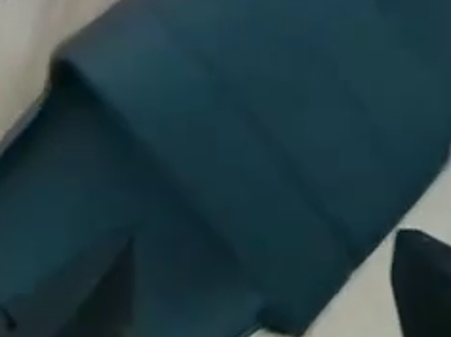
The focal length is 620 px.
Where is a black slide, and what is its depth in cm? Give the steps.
Location: (236, 136)
Endpoints: (58, 54), (335, 291)
Apparent span = sqrt((335 - 58)^2 + (291 - 54)^2) = 365 px
True span: about 10.4 cm
Depth = focal length * true span / apparent span = 620 * 10.4 / 365 = 17.7 cm
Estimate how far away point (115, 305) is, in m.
0.089
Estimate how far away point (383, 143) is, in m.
0.186
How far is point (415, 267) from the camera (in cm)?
9.5
